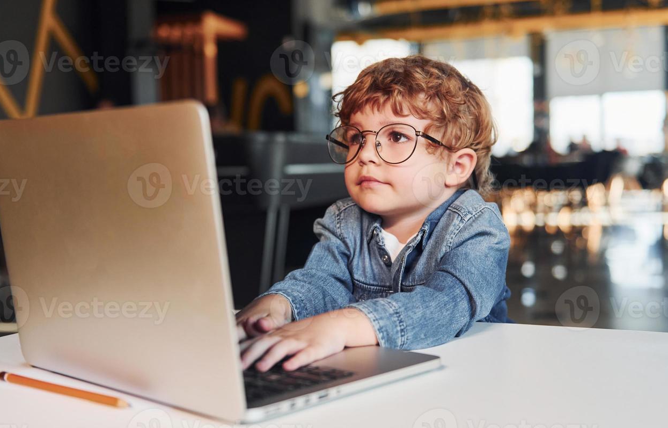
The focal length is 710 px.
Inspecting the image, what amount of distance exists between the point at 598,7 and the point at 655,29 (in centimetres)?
203

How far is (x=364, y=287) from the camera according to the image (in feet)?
3.44

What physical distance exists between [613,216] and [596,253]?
3.28 meters

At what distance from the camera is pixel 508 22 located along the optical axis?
34.6ft

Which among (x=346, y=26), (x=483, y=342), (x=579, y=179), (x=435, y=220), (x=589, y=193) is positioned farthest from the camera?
(x=346, y=26)

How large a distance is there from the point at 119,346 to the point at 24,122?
201 mm

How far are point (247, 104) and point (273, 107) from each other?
0.35 m

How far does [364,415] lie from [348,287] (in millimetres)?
528

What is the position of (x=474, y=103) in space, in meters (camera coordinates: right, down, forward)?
(0.21, -0.17, 1.06)

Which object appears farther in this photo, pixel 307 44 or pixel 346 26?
pixel 346 26

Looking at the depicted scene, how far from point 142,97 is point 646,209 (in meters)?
6.35

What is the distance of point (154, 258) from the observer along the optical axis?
50 centimetres

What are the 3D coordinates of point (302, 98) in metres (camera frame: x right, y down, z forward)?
(-0.42, -1.52, 9.28)

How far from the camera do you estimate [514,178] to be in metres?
3.73

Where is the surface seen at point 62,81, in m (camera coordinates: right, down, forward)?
(-2.50, -1.22, 6.53)

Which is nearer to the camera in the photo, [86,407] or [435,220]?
[86,407]

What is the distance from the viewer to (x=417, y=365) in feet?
2.07

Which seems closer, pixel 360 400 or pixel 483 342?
pixel 360 400

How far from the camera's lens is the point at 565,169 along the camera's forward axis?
6083 millimetres

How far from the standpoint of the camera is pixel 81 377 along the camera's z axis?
2.07ft

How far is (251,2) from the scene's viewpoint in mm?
9217

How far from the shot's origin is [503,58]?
13557 mm

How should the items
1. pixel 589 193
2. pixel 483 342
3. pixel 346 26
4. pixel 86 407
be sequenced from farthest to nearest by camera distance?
1. pixel 346 26
2. pixel 589 193
3. pixel 483 342
4. pixel 86 407
